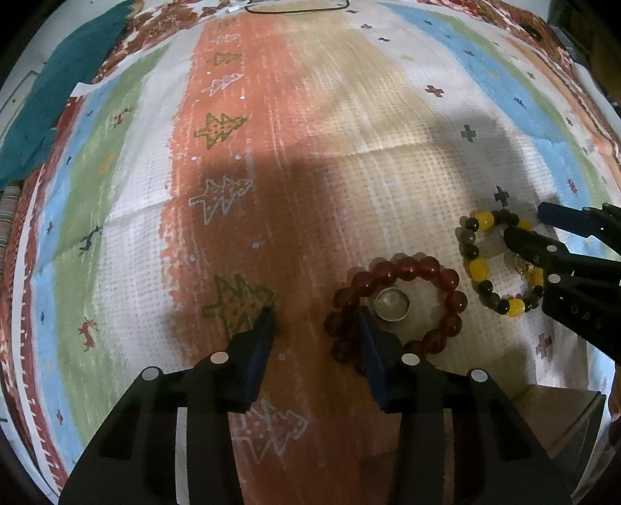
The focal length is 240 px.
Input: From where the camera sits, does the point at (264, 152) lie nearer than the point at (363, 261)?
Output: no
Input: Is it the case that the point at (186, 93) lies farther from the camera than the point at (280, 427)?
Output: yes
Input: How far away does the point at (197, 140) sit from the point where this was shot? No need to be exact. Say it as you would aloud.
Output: one hundred forty-eight millimetres
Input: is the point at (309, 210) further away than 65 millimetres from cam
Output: yes
